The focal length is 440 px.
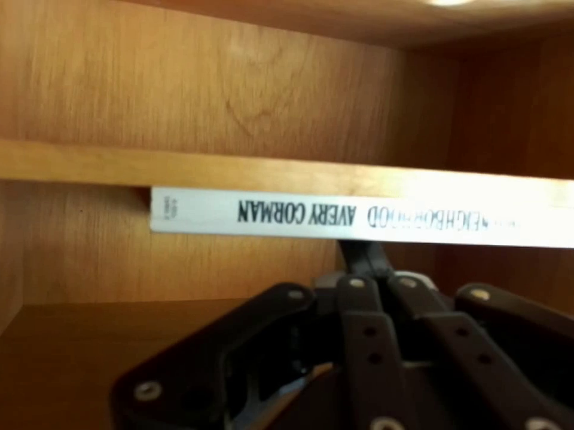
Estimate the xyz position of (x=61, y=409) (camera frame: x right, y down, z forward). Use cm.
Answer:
(-7.4, 6.4, 14.1)

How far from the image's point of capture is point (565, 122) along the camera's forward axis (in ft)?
0.732

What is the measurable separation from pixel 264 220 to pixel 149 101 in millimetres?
134

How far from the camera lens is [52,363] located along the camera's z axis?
0.170m

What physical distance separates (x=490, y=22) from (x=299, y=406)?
0.689ft

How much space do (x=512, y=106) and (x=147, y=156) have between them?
0.743 ft

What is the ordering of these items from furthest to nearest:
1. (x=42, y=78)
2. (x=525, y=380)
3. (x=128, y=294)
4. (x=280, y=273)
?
(x=280, y=273) → (x=128, y=294) → (x=42, y=78) → (x=525, y=380)

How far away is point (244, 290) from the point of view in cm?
26.7

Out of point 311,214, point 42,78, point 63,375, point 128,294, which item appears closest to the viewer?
point 311,214

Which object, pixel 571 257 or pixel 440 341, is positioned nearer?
pixel 440 341

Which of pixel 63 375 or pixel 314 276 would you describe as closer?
pixel 63 375

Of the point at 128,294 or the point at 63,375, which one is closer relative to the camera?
the point at 63,375

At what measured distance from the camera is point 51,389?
6.00 inches

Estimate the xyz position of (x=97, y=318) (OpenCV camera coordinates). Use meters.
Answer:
(-0.096, 0.052, 0.218)

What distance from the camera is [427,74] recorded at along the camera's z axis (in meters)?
0.287

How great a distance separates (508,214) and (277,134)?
0.463 ft

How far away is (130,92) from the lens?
23.0cm

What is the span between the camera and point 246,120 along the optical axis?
0.830 ft

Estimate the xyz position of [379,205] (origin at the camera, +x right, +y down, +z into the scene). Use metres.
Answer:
(0.030, -0.003, 0.142)

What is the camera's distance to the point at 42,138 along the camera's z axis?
21.8 centimetres

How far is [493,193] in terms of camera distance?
14.3 centimetres

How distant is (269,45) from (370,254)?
156 millimetres
